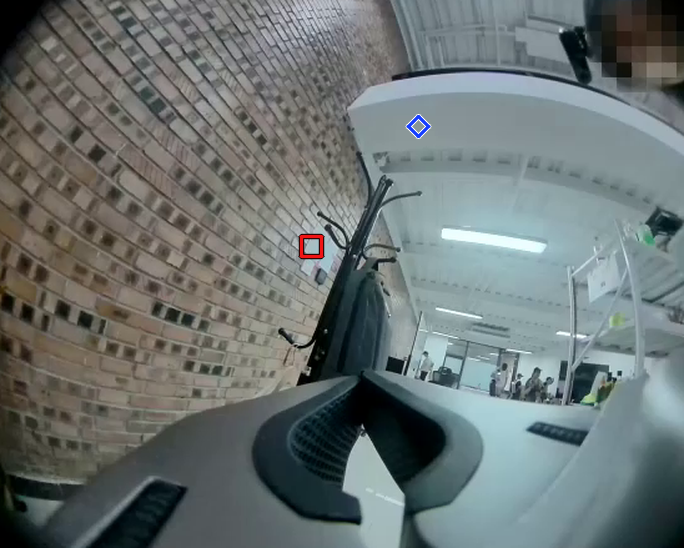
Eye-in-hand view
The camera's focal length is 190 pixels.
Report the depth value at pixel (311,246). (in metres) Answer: 1.134 m.
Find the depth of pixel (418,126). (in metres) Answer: 1.069 m.
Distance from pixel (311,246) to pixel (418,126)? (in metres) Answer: 1.127 m.
